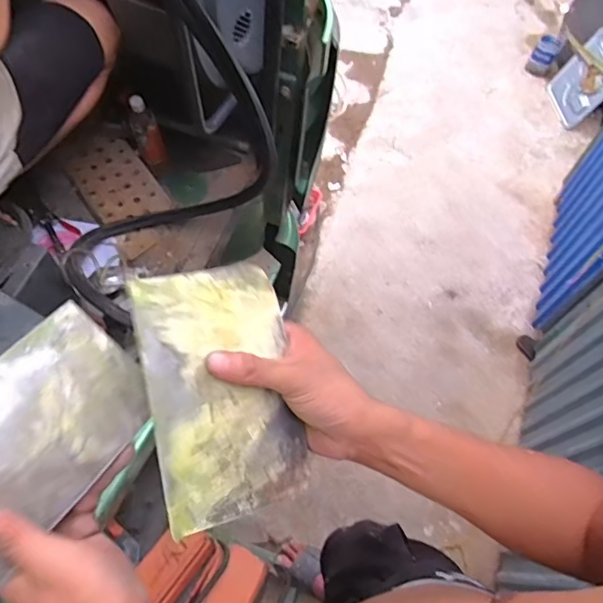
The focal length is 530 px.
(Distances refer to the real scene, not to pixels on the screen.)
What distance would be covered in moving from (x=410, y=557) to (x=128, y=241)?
977 millimetres

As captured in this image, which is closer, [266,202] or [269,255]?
[266,202]

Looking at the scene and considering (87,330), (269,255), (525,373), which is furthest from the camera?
(525,373)

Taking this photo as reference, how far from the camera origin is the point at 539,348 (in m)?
2.39

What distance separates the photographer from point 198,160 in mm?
1350

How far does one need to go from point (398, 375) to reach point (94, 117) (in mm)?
1710

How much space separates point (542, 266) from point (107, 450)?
2672 mm

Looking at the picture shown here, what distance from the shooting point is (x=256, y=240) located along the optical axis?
1.71 m

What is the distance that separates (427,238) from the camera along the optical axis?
281.9 cm

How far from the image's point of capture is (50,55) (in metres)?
0.81

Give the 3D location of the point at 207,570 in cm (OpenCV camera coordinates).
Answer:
(-21.2, 60.9, 119.7)

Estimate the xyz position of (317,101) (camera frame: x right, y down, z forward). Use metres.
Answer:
(0.040, -0.498, 1.313)

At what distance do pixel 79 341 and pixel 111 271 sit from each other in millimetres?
810

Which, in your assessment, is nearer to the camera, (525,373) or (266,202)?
(266,202)

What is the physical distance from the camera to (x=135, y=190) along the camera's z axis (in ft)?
4.38

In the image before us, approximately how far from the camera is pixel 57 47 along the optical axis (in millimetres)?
816

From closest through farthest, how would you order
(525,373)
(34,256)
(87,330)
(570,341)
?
1. (87,330)
2. (34,256)
3. (570,341)
4. (525,373)

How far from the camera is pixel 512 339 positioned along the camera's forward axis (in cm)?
253.7

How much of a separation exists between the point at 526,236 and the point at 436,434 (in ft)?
8.46

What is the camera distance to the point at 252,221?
1.64 metres

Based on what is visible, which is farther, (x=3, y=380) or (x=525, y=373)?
(x=525, y=373)

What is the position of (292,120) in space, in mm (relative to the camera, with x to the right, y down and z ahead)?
(-23, -448, 1304)

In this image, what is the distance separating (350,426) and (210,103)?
842mm
